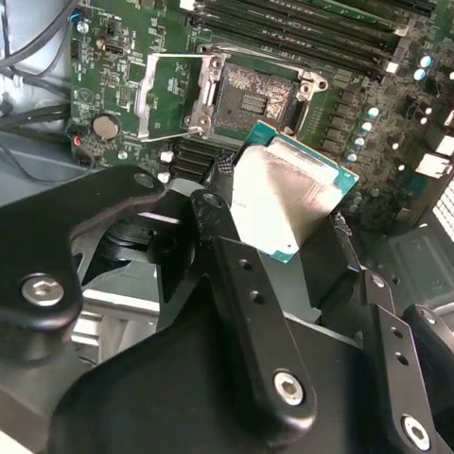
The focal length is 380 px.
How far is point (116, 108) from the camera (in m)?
0.304
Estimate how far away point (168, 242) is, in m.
0.109
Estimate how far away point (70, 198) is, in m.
0.083
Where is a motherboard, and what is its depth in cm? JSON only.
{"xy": [177, 78], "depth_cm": 28.9}
